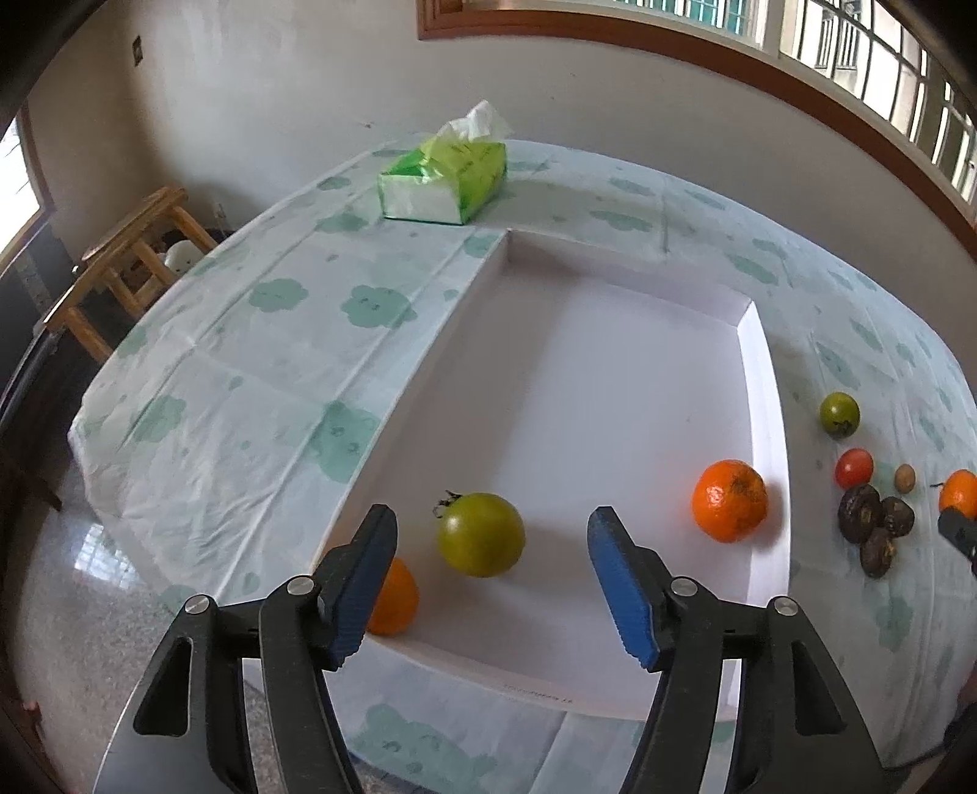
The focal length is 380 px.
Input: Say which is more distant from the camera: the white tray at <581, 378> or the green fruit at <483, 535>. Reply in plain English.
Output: I'd go with the white tray.
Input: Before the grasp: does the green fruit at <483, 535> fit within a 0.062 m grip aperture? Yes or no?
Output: yes
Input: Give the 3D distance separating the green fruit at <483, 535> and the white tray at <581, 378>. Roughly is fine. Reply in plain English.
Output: Close to 0.12 m.
